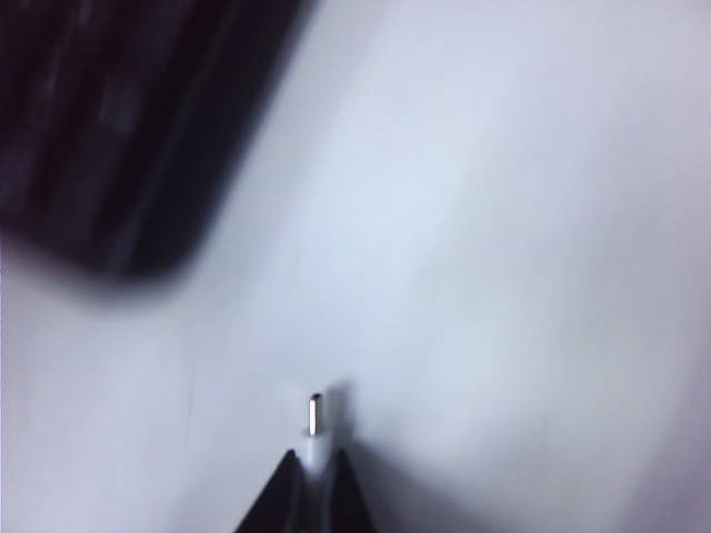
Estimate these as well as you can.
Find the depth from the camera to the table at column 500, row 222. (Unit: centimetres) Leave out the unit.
10.8

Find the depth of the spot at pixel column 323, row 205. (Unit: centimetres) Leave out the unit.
11.9

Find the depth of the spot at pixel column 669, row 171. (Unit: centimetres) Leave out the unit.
10.1

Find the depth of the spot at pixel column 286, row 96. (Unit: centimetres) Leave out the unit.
12.5

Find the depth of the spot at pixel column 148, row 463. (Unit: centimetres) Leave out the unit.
12.2

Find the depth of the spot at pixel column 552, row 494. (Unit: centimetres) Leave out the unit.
9.9

